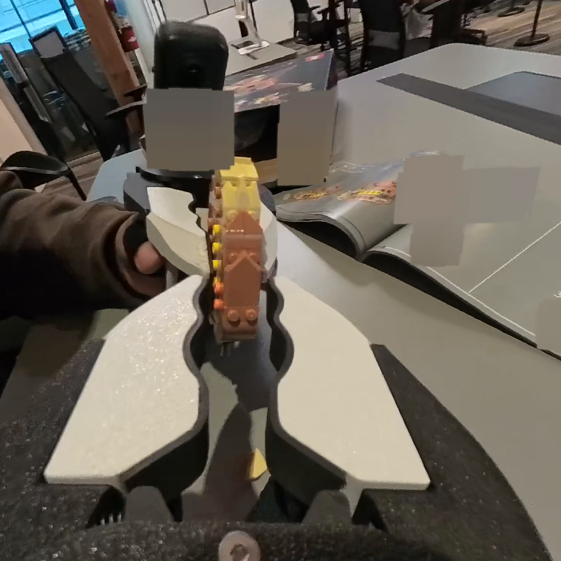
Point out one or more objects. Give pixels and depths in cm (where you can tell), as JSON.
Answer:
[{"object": "dark set box", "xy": [279, 92]}, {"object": "open instruction booklet", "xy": [460, 282], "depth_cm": 26.3}]

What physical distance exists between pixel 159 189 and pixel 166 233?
5.4 cm

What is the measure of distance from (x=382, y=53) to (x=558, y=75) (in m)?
2.138

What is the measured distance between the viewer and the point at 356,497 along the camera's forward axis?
0.063 metres

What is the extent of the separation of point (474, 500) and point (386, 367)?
0.108ft

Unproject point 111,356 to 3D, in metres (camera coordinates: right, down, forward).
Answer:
(-0.042, 0.019, 0.083)

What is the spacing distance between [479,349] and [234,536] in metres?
0.225

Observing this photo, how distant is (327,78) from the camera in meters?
0.523

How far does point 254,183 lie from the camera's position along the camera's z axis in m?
0.154

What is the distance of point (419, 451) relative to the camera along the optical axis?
0.071 meters

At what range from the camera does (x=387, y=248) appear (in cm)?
29.4

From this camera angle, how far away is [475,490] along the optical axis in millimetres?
65

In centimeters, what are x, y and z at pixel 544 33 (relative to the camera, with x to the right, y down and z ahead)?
(229.9, -216.7, 365.4)

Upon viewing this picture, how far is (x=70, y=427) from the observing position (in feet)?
0.214

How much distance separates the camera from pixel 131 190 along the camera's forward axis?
208 mm
